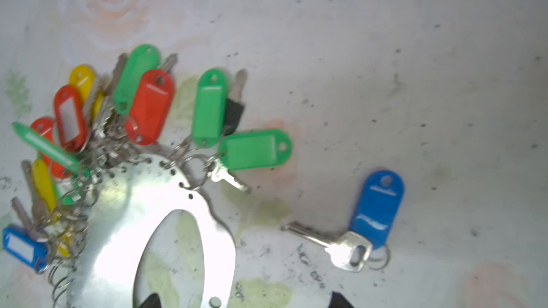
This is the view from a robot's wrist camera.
Starting at the blue tag at [382, 192] in the picture, which horizontal direction leads away from the green tag at [256, 149], right or left?
a: right
b: left
a
Which side of the green tag at [256, 149] needs a block so the blue tag at [382, 192] can't slide sideways into it, right or left, from the camera's view?
a: left
b: right
b
Which half of the photo would a careless crop have to discard to lose the red tag at [156, 87], right or left?
a: right
b: left
b
